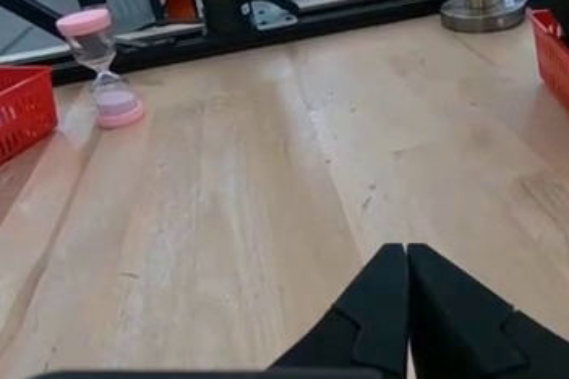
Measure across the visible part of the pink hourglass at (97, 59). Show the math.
Real span ≈ 10.3 cm
Opposite edges: (80, 12), (123, 126)
Span in pixels = √((123 − 80)² + (126 − 12)²) = 122 px
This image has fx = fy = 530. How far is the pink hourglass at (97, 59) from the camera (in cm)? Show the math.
Depth = focal length × real span ÷ span in pixels = 530 × 10.3 ÷ 122 = 44.7 cm
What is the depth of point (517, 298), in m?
0.255
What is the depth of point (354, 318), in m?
0.071
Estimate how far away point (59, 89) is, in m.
0.599
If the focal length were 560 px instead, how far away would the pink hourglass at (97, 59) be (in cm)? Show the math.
Depth = focal length × real span ÷ span in pixels = 560 × 10.3 ÷ 122 = 47.3 cm
